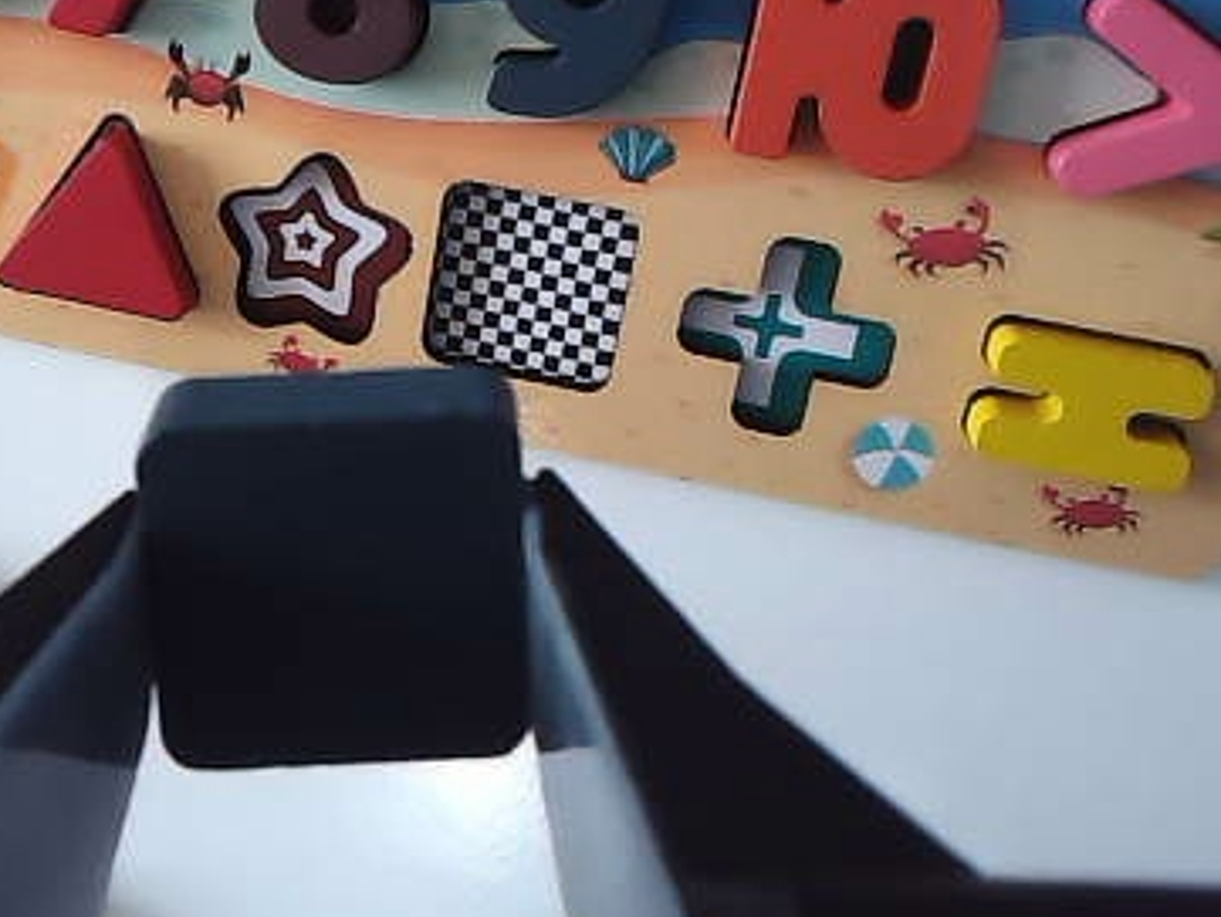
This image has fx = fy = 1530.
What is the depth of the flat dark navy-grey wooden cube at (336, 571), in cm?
11.4
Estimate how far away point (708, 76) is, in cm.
25.0
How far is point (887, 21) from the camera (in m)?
0.236
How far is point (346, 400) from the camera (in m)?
0.113
